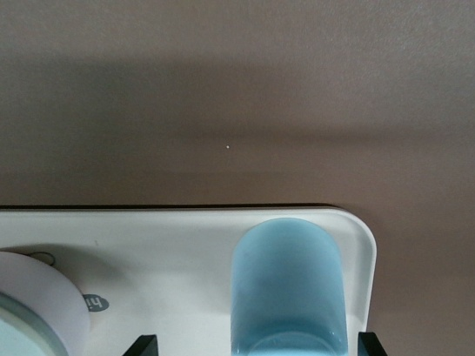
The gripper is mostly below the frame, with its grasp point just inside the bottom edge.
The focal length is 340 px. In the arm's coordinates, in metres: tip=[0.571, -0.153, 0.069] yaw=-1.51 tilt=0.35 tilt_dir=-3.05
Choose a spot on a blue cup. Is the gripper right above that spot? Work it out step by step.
Blue cup: pixel (289, 311)
Spot straight below the gripper: (260, 340)
Gap right in the picture ≈ 0.013 m
Gap up in the picture ≈ 0.022 m
Picture right, in the arm's axes = (cos(yaw), sin(yaw)) = (cos(-1.51), sin(-1.51)) = (0.061, -0.998)
Picture up, in the arm's axes = (-sin(yaw), cos(yaw)) = (0.998, 0.061)
Move = gap right × picture right + gap up × picture up = 0.013 × (0.061, -0.998) + 0.022 × (0.998, 0.061) = (0.023, -0.012) m
Goal = tip + move = (0.571, -0.153) + (0.023, -0.012) = (0.594, -0.165) m
Length of the move = √(0.023² + (-0.012)²) = 0.026 m
Lined up (within 0.02 m)? 0.026 ≥ 0.02, so no
